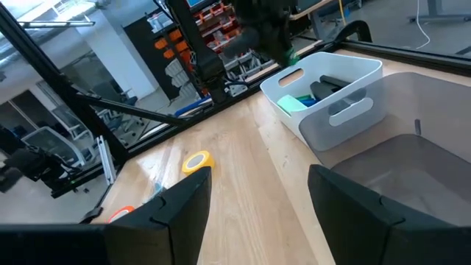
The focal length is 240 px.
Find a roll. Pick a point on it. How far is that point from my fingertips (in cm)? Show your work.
Where the fingertips would meet: at (259, 174), depth ≈ 10.9 cm
Roll: at (200, 160), depth ≈ 47.5 cm
Ahead = object depth − fingertip depth = 47.5 − 10.9 = 36.6 cm
Right of the fingertips ≈ -8.1 cm
Down from the fingertips ≈ 3.5 cm
Straight-line distance = √(ahead² + right² + down²) = √(36.6² + (-8.1)² + 3.5²) = 37.6 cm
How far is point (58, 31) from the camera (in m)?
3.98
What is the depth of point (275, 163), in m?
0.38
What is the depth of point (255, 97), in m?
0.67
